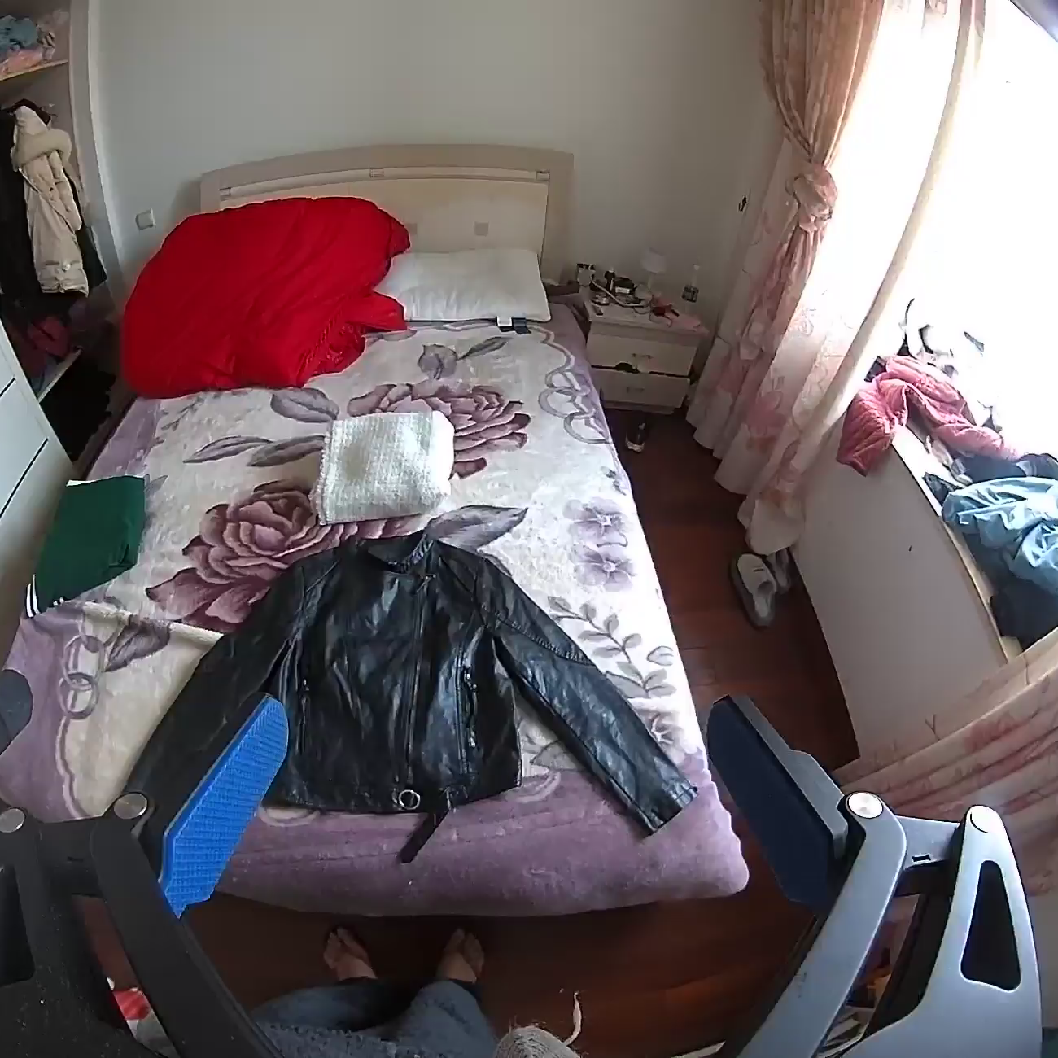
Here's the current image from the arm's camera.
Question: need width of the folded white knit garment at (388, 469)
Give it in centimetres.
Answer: 24.6 centimetres

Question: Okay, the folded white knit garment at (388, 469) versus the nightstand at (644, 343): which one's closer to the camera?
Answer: The folded white knit garment

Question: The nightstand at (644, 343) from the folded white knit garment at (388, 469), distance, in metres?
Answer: 1.140 metres

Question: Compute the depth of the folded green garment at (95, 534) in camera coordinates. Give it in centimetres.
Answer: 78.1 centimetres

